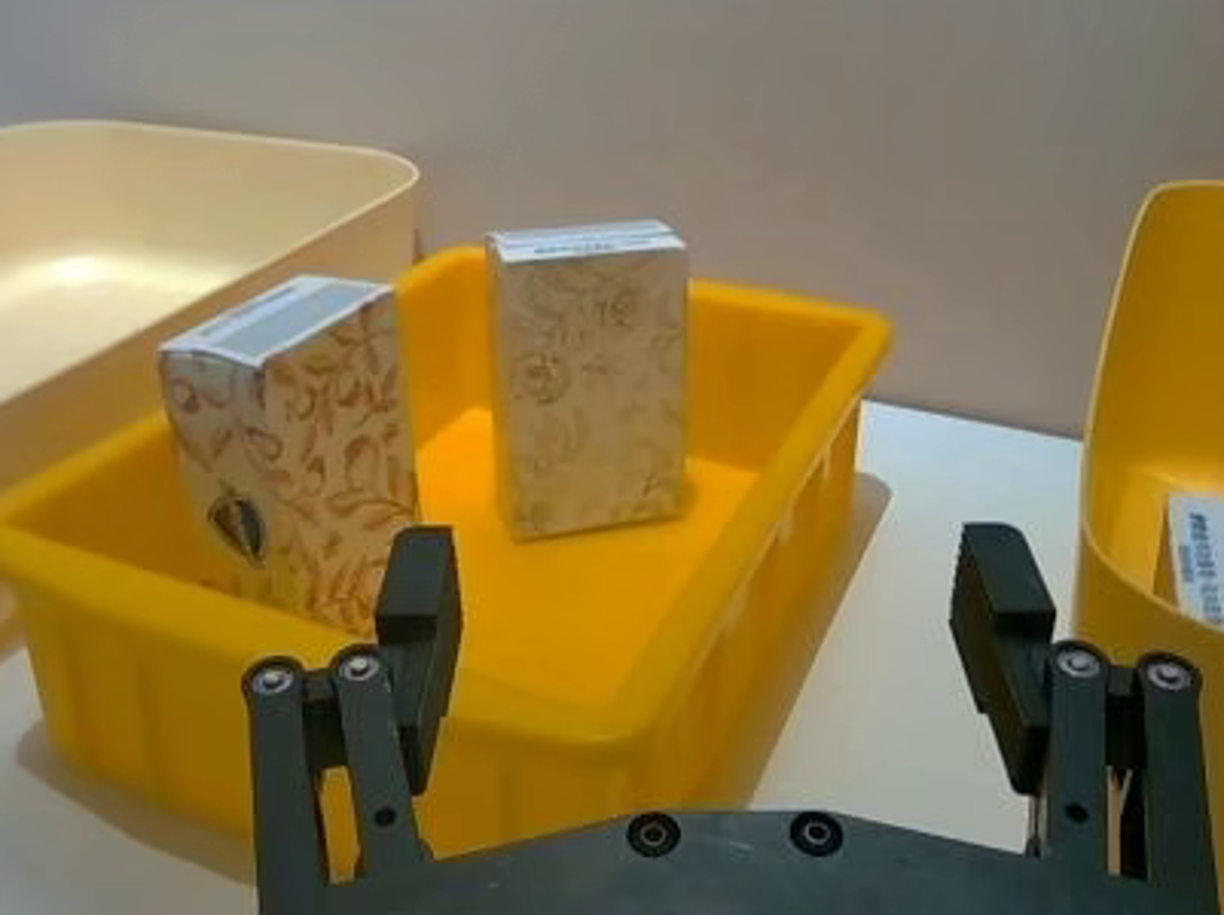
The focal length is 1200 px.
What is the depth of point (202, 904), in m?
0.272
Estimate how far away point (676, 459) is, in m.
0.411
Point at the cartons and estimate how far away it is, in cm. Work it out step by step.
Pixel: (291, 446)
Endpoints: (182, 468), (409, 445)
Size in the image = √((409 − 182)² + (468 − 445)²) = 228 px
Actual size ≈ 6.5 cm
Distance from the camera = focal length × actual size ÷ size in the image = 1200 × 6.5 ÷ 228 = 34.2 cm
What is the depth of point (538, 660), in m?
0.351
